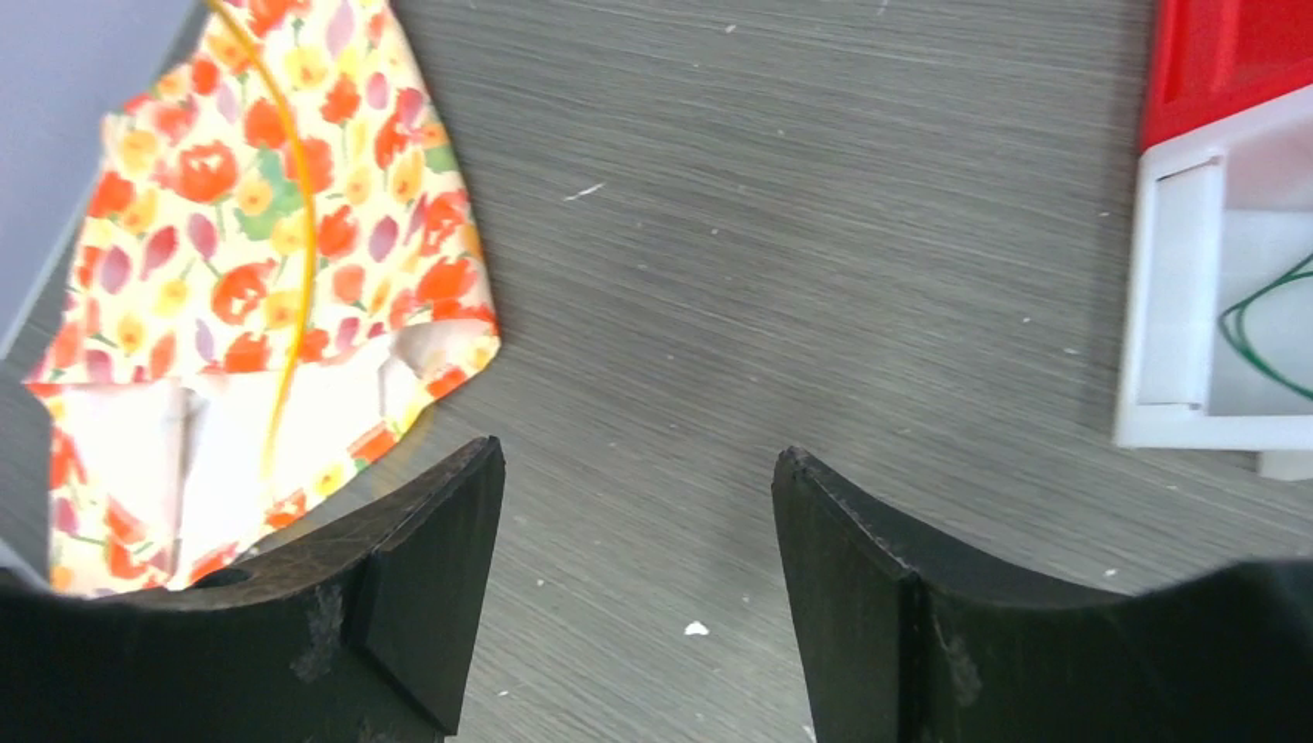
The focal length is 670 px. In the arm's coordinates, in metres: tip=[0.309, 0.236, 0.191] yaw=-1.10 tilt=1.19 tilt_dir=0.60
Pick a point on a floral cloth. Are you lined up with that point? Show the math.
Floral cloth: pixel (152, 380)
Spot straight below the gripper: (764, 524)
Gap right in the picture ≈ -0.381 m
Gap up in the picture ≈ 0.100 m
Picture right, in the arm's axes = (cos(yaw), sin(yaw)) = (cos(-1.10), sin(-1.10)) = (0.454, -0.891)
Picture up, in the arm's axes = (-sin(yaw), cos(yaw)) = (0.891, 0.454)
Move = gap right · picture right + gap up · picture up = -0.381 · (0.454, -0.891) + 0.100 · (0.891, 0.454) = (-0.084, 0.385) m
New position = tip + move = (0.309, 0.236) + (-0.084, 0.385) = (0.225, 0.621) m
Distance to move = √((-0.084)² + 0.385²) = 0.394 m
Lined up (within 0.02 m)? 0.394 ≥ 0.02, so no
